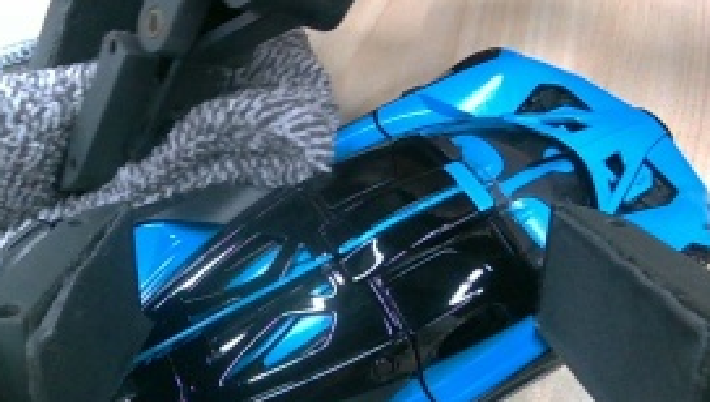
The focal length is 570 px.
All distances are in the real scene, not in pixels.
**What is the distance between the spot at (x=306, y=210) and the spot at (x=223, y=48), measured point to point? Tell me briefly.**
Somewhere around 3.2 centimeters.

**How far away does the spot at (x=416, y=369) sit from the point where this was shot? Tell me briefly.**
The depth is 9.0 centimeters.

**Depth reading at the spot at (x=306, y=210)? Tell me briefly.**
Approximately 9.6 centimeters.

**I'd like the distance from the camera to the spot at (x=223, y=48). Tell me briefly.**
The depth is 9.8 centimeters.

**Looking at this photo, what's the depth of the spot at (x=155, y=343)? Tell me briefly.**
The spot at (x=155, y=343) sits about 8.5 centimeters away.

